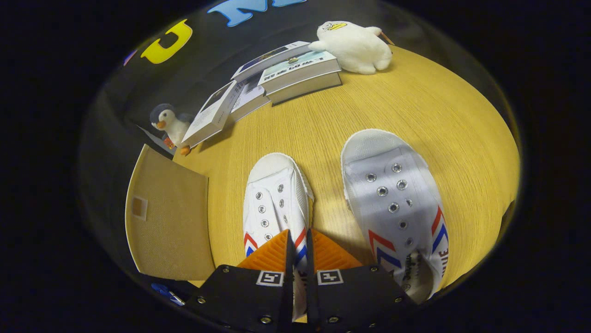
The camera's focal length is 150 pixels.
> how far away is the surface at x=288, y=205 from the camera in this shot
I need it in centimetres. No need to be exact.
15 centimetres
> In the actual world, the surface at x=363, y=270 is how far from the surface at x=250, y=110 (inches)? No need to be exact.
16 inches
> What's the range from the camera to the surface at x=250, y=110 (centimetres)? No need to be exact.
34 centimetres
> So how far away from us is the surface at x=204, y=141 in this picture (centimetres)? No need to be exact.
41 centimetres
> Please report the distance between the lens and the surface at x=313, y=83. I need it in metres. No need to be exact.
0.25 metres
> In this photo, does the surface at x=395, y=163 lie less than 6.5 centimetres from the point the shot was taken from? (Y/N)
N
